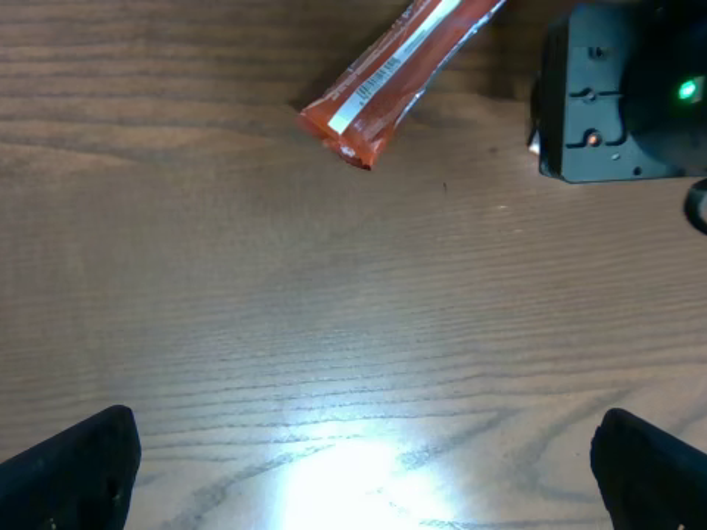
Checking: how far is the surface at (2, 183) from my camera right now? Round it. Say it as you would aloud. -> ten inches
Which is nearest the camera out of the surface at (582, 167) and the surface at (89, 223)? -> the surface at (582, 167)
What's the range from the camera to the surface at (573, 286)? Round it. Say it as you would aloud. -> twelve inches
how far the surface at (582, 167) from the surface at (573, 286)
Round it. Say it as you would aloud. -> five inches
Report the point-to-point distance between the surface at (2, 183) and the surface at (105, 89). Round it. Say it as you would aloud. -> three inches
